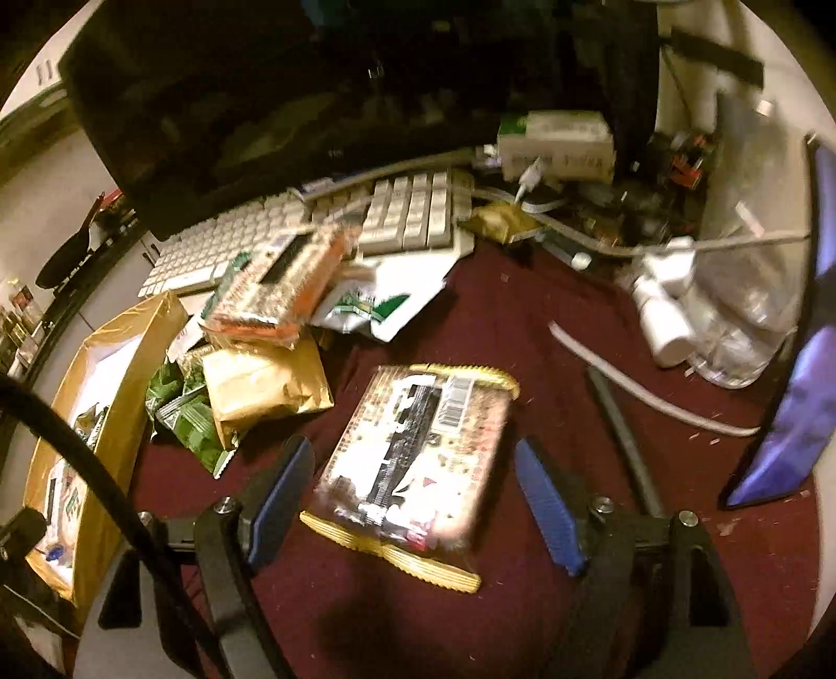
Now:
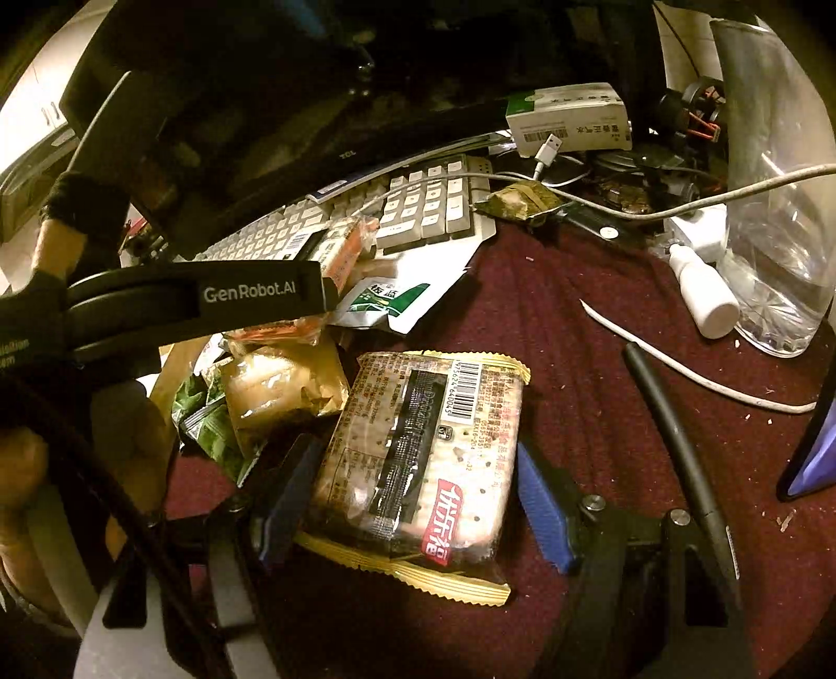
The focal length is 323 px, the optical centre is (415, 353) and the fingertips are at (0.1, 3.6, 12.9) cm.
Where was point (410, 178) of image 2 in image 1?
[395, 185]
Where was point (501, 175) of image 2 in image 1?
[483, 192]
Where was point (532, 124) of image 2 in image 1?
[520, 148]
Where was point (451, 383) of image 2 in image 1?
[445, 396]
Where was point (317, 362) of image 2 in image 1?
[299, 361]
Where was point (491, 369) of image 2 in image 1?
[481, 384]
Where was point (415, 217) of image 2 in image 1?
[397, 226]
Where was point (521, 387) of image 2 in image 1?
[506, 403]
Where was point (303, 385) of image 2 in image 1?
[285, 382]
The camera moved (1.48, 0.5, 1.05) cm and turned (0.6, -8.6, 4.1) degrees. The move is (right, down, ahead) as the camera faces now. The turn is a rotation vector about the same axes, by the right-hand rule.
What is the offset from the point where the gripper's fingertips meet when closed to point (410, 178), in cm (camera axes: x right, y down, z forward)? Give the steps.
In image 1: (395, 185)
Lens distortion: too large to triangulate
Depth ≈ 25.7 cm
Right of the camera ≈ -0.4 cm
Down from the camera ≈ -15.6 cm
Offset = (right, down, depth) - fingertips = (-0.4, -15.6, 25.7) - (0.1, 3.6, 12.9) = (-0.5, -19.2, 12.8) cm
Between the fingers? no
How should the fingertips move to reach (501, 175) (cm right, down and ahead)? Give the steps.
In image 1: (483, 192)
Lens distortion: too large to triangulate
Depth ≈ 23.5 cm
Right of the camera ≈ 7.3 cm
Down from the camera ≈ -15.1 cm
Offset = (right, down, depth) - fingertips = (7.3, -15.1, 23.5) - (0.1, 3.6, 12.9) = (7.2, -18.7, 10.6) cm
Between the fingers? no
